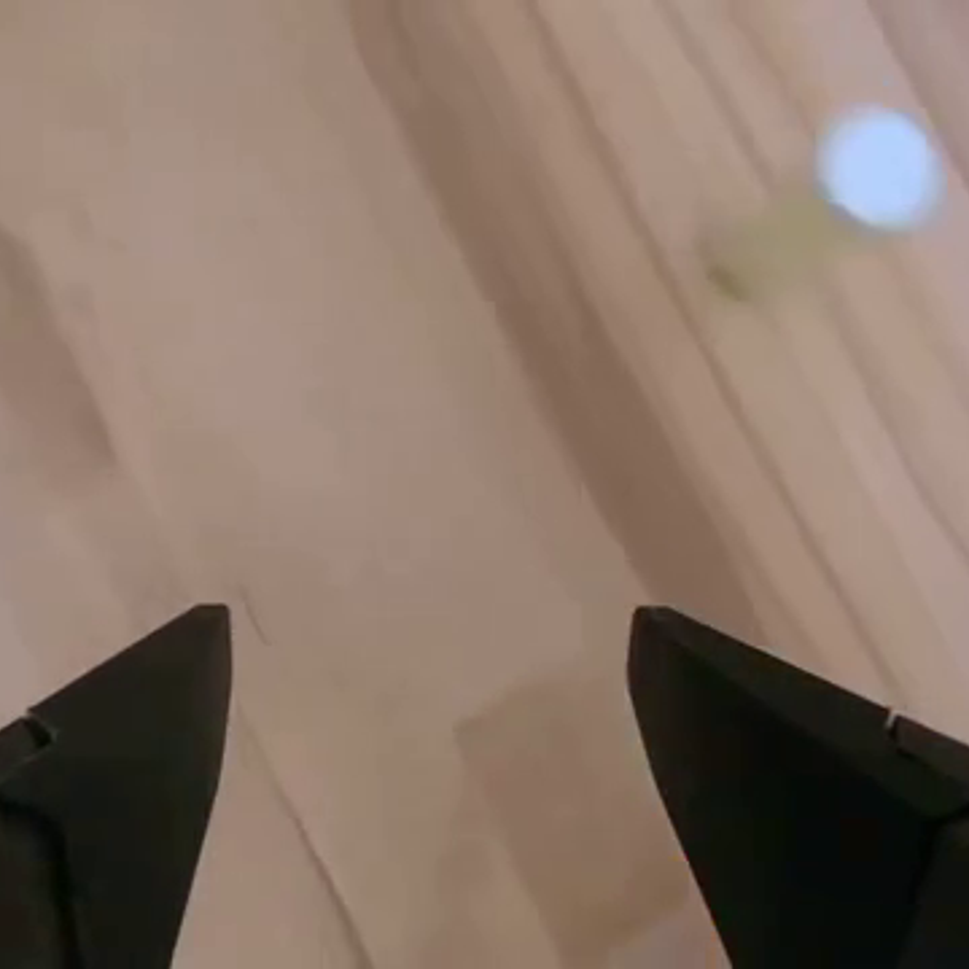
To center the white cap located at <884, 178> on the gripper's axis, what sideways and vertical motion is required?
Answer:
Along its own axes, the gripper should go toward the white cap located at <884, 178> by 4.1 in right and 2.1 in up.
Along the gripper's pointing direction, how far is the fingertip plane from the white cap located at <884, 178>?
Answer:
The along-axis distance from the fingertips to the white cap located at <884, 178> works out to 4.3 in.
